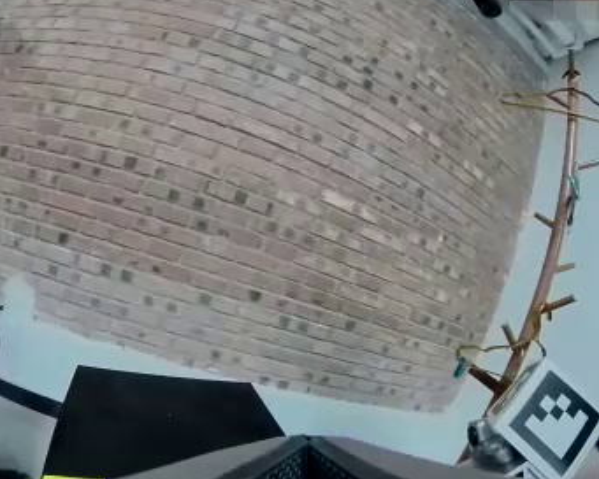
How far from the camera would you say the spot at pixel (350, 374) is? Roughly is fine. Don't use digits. nine hundred forty-seven millimetres
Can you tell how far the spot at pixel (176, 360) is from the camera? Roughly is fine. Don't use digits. seven hundred ninety-nine millimetres
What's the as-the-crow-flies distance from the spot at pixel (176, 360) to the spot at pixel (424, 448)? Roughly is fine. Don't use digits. one thousand three hundred twenty-six millimetres
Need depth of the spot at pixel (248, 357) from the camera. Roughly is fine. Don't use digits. eight hundred fifty-seven millimetres
